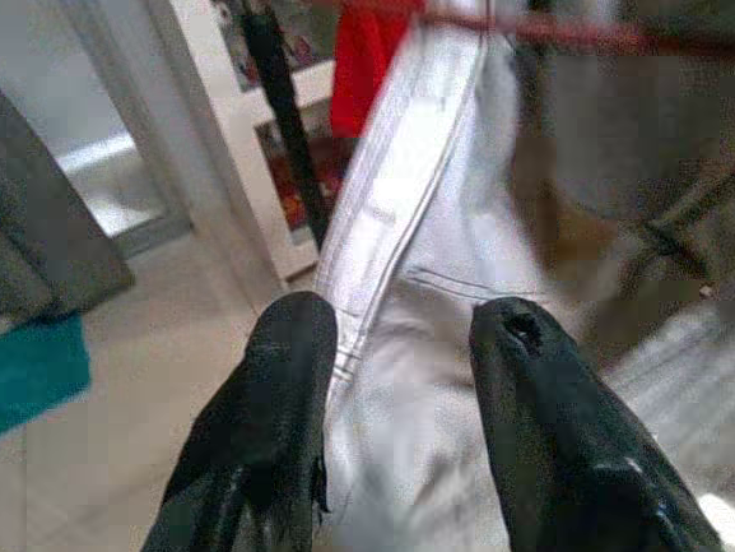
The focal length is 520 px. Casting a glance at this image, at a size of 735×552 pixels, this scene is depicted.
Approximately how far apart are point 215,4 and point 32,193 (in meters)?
0.517

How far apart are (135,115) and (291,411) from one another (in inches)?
49.33

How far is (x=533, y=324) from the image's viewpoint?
7.9 centimetres

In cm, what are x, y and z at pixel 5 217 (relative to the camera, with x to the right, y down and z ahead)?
(-70.9, -11.5, 99.4)

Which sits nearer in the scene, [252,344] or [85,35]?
[252,344]

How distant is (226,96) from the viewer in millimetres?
886

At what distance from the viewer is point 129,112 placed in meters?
1.143

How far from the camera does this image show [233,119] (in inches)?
35.74

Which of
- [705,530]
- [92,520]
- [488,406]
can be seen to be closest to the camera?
[705,530]

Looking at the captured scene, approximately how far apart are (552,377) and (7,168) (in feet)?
3.766

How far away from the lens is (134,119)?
3.788ft

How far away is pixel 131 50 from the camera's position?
103.5cm

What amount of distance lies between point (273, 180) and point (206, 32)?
283mm

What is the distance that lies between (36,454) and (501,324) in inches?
44.86

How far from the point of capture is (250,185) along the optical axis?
972 mm

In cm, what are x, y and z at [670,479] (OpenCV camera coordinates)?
(3.6, 2.4, 6.1)

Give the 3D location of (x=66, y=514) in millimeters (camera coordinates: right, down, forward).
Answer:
(-520, 412, 874)

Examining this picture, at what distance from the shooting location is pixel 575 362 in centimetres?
7.0

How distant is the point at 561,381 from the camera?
6.9cm

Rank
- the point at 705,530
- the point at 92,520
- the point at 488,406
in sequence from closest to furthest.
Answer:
the point at 705,530 < the point at 488,406 < the point at 92,520

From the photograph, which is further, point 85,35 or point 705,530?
point 85,35

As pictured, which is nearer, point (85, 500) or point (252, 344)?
point (252, 344)

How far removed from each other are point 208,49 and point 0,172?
1.554 feet
